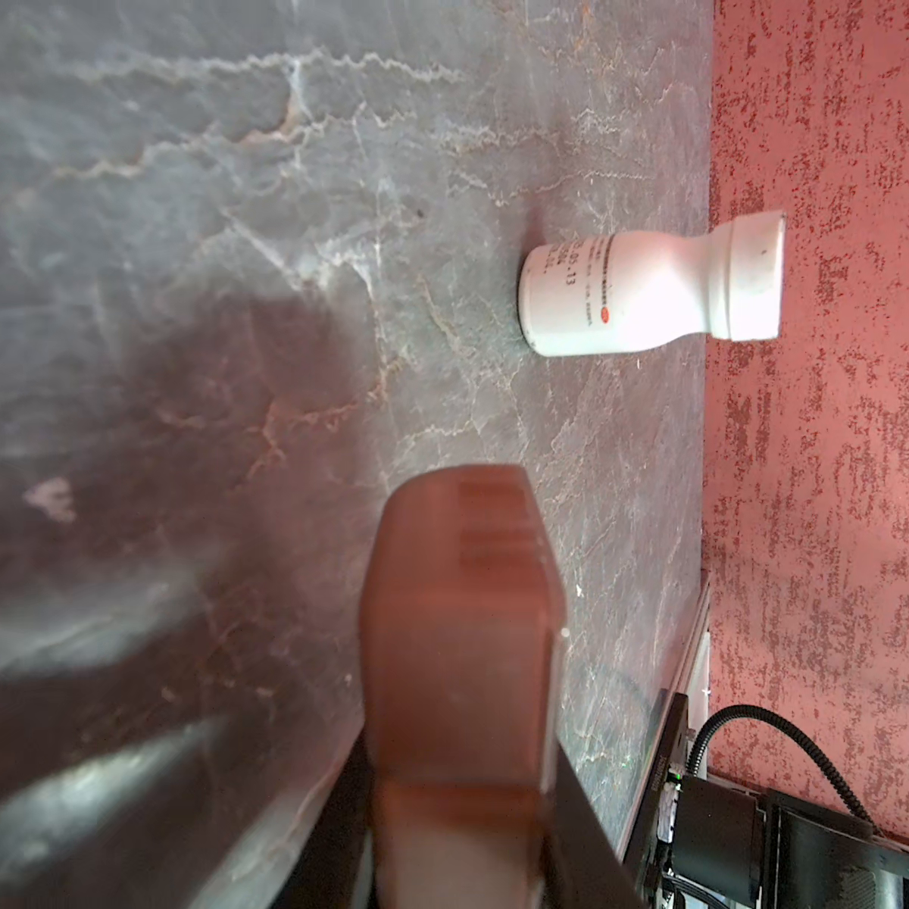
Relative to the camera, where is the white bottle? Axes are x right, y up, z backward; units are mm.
(49, 43, -149)
